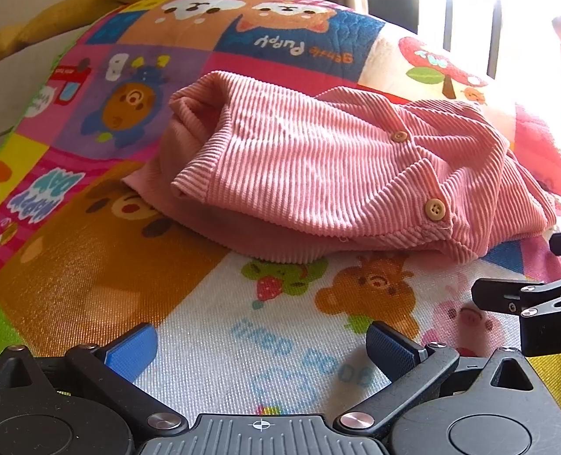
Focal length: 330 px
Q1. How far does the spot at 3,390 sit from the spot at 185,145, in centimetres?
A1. It comes to 20.4 cm.

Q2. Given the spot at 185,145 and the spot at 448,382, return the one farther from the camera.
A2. I think the spot at 185,145.

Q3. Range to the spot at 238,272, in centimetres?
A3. 18.8 cm.

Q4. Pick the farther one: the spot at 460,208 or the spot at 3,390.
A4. That's the spot at 460,208.

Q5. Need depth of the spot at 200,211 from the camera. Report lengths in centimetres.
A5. 20.7 cm from the camera.

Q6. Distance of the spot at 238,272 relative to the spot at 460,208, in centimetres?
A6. Approximately 14.2 cm.

